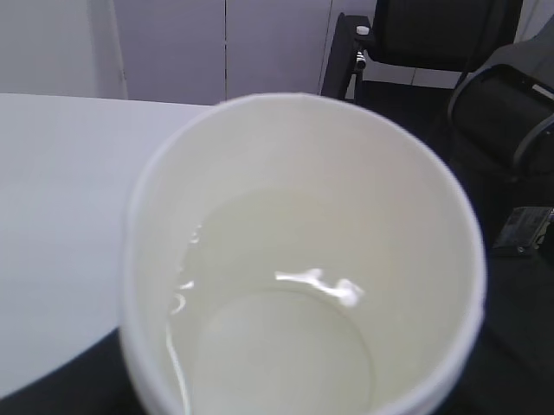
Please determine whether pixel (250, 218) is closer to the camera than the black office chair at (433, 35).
Yep
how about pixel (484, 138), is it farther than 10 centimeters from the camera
Yep
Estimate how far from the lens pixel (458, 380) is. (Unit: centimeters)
7.0 centimeters
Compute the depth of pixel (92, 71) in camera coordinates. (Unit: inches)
57.1 inches
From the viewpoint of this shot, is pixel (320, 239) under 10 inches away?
Yep
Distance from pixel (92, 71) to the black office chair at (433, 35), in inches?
44.7 inches
